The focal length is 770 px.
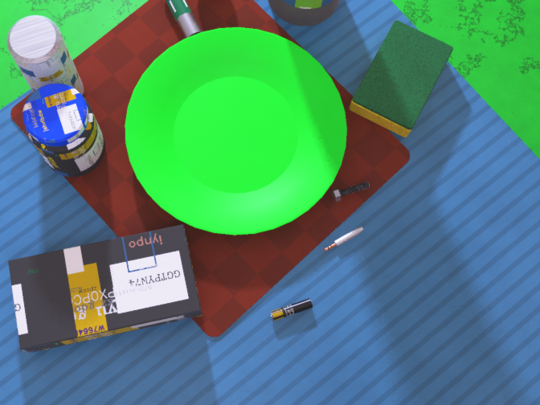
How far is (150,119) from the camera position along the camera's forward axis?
0.855 meters

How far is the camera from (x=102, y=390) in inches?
30.99

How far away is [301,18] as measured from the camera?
896 mm

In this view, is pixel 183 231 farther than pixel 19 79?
No

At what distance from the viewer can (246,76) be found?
0.885 meters

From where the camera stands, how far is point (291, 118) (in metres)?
0.874

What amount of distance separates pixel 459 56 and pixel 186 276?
1252 mm

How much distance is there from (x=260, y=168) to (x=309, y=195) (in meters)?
0.065

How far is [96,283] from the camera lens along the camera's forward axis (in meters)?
0.776

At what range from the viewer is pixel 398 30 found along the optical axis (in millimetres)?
883

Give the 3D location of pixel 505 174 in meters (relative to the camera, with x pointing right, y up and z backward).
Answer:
(0.264, 0.031, -0.876)

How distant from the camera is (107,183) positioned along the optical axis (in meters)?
0.846

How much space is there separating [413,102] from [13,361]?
1.676 ft

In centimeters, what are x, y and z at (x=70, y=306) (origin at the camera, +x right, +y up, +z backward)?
(-20.1, -10.5, -76.8)

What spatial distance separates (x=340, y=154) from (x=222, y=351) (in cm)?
24.7

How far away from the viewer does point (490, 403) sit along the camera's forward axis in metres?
0.805

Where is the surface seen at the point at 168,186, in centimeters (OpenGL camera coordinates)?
(-11.0, 1.8, -83.4)

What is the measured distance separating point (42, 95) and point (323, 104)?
1.004 feet

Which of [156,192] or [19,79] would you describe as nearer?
[156,192]

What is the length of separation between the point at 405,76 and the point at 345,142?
0.337 ft
